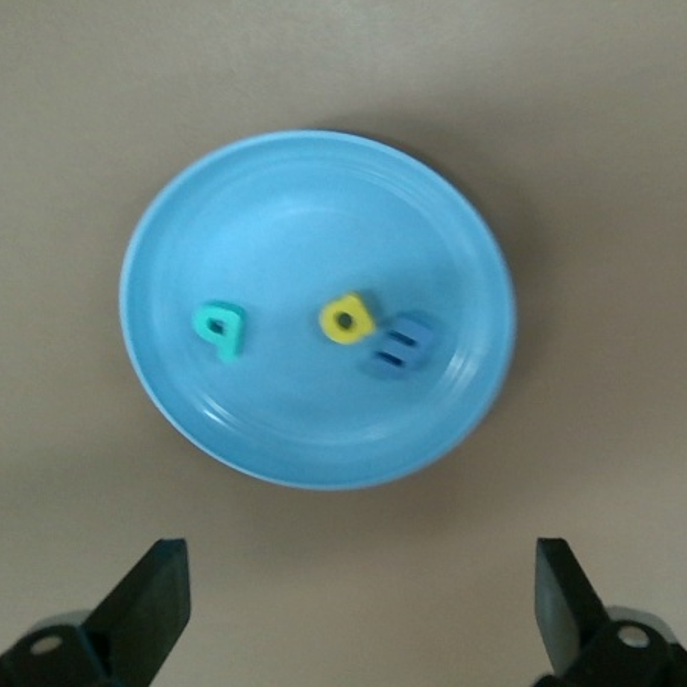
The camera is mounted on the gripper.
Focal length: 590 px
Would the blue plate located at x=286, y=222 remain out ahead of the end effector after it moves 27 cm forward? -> no
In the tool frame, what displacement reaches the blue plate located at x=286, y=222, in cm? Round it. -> 5 cm left, 10 cm up and 14 cm forward
